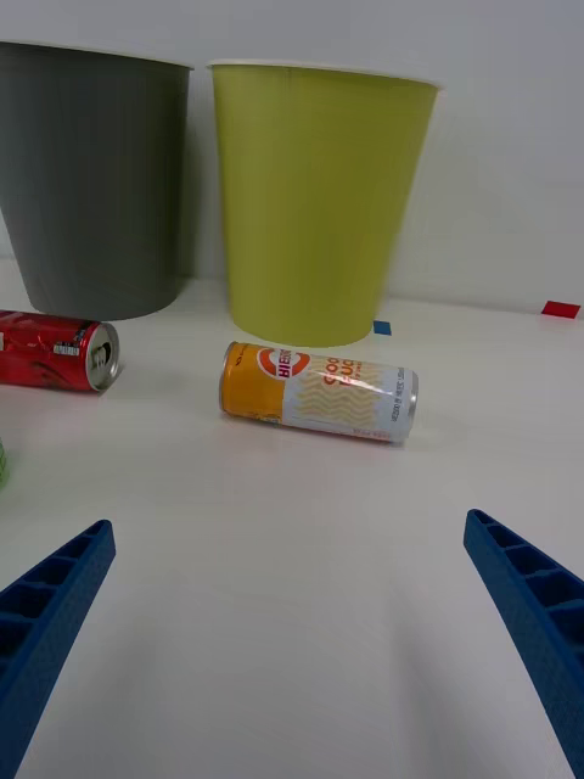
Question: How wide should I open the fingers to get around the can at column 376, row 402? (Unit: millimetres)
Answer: 50 millimetres

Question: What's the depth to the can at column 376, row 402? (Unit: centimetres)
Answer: 31.4 centimetres

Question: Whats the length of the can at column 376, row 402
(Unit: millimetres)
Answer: 131 millimetres

